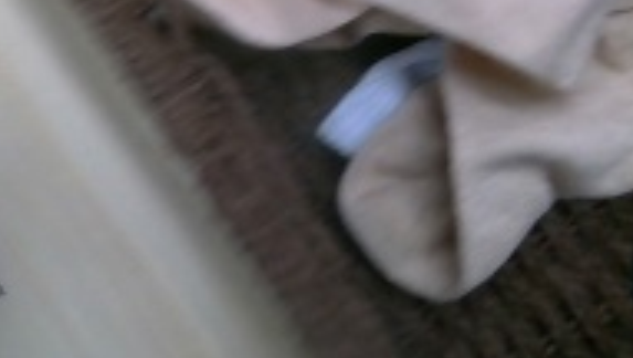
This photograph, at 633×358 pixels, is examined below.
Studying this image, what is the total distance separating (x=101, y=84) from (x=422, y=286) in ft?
0.42

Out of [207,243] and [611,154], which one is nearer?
[611,154]

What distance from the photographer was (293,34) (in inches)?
8.88

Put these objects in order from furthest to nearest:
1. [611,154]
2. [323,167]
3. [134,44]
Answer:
[323,167] > [611,154] > [134,44]

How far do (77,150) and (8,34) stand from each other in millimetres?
50

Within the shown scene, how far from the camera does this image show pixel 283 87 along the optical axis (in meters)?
0.25

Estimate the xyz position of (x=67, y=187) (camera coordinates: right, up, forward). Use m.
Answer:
(-0.089, -0.003, 0.251)

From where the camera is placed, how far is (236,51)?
0.25 m

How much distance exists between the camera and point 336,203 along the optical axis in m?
0.25

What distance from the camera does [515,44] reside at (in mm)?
206

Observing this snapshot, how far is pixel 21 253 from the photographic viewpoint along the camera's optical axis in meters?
0.25

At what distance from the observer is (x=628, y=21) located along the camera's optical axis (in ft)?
0.75

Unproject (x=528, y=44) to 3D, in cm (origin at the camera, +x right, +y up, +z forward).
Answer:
(5.9, 3.8, 20.6)

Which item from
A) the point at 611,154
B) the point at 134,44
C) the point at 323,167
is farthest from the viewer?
the point at 323,167

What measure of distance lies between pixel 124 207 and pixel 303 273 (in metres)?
0.11

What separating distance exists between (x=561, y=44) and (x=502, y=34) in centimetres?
1.7

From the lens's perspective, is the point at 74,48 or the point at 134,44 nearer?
the point at 134,44

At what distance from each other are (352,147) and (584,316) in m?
0.10

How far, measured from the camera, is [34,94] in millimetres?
250

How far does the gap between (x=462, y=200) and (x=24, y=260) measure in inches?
6.01

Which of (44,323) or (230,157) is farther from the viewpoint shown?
(44,323)

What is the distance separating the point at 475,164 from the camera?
0.686ft

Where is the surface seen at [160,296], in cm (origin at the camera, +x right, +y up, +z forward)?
(-5.5, -4.1, 25.5)
